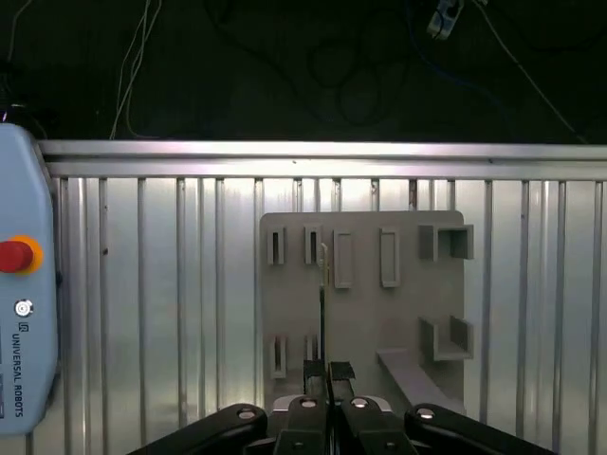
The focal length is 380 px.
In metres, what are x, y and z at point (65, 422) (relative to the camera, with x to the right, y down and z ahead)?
(-0.247, 0.198, 0.388)

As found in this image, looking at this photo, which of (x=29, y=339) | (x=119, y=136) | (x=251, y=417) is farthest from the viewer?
(x=119, y=136)

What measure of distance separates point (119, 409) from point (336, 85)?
1.09 meters

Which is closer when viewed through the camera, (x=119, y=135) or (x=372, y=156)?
(x=372, y=156)

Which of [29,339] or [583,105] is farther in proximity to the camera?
[583,105]

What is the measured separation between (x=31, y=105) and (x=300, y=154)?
123.0 cm

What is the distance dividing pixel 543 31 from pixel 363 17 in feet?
1.95

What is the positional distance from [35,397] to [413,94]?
1213 mm

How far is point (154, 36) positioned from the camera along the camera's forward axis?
1.19 metres

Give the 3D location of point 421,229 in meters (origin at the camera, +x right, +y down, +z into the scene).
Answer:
(0.119, -0.003, 0.375)

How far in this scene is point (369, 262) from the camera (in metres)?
0.38

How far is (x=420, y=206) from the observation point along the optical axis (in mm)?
388

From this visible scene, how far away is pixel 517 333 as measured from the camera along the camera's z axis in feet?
1.29

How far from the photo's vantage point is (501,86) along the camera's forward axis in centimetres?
121.7

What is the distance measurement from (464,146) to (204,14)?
3.652 ft

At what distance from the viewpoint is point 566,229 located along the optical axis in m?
0.39

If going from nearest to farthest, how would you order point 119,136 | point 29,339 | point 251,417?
point 251,417
point 29,339
point 119,136

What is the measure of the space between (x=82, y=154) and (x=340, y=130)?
93.0 centimetres

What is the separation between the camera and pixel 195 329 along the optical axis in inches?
15.25

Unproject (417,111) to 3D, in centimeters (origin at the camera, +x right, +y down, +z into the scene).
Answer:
(37.5, -39.4, 121.0)

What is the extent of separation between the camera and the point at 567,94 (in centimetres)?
122.5

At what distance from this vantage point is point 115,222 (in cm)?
38.3

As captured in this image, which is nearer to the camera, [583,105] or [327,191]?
[327,191]
